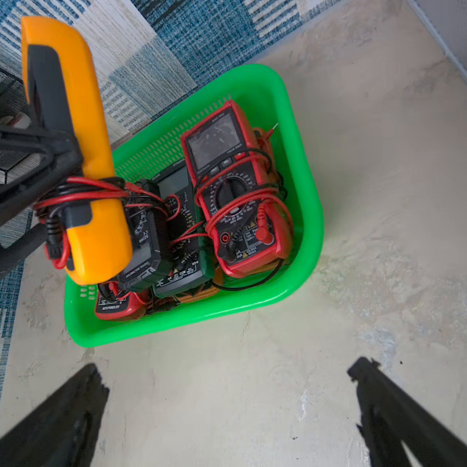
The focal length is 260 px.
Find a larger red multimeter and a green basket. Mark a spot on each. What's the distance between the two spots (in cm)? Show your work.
Larger red multimeter: at (233, 172), depth ~ 27.2 cm
Green basket: at (251, 85), depth ~ 31.6 cm
Gap across the image ~ 11.0 cm
Depth gap = 31.6 - 27.2 = 4.4 cm
Straight-line distance = sqrt(gap across the image**2 + depth gap**2) = sqrt(11.0**2 + 4.4**2) = 11.8 cm
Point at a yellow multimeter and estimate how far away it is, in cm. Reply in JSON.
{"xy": [59, 78], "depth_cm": 15.2}
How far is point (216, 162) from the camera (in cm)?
28.5
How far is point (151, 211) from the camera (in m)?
0.298
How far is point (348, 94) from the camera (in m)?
0.344
